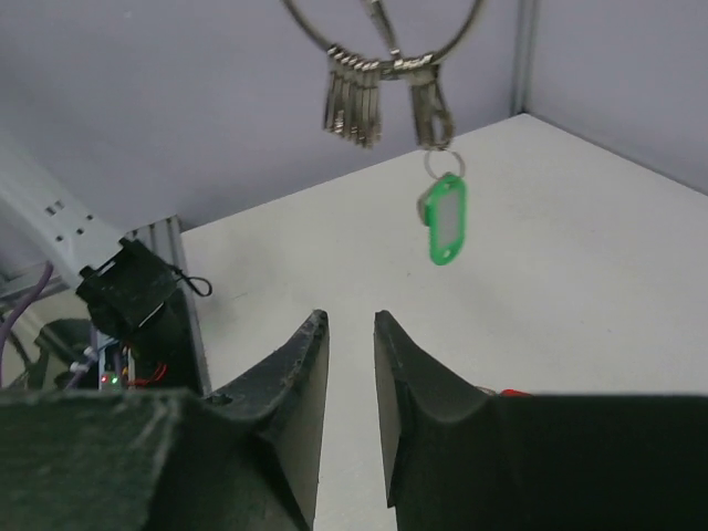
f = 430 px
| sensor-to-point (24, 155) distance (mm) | 404 |
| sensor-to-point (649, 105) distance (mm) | 644 |
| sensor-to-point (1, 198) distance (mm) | 378 |
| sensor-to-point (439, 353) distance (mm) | 465 |
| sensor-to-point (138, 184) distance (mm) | 708 |
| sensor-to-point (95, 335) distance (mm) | 567 |
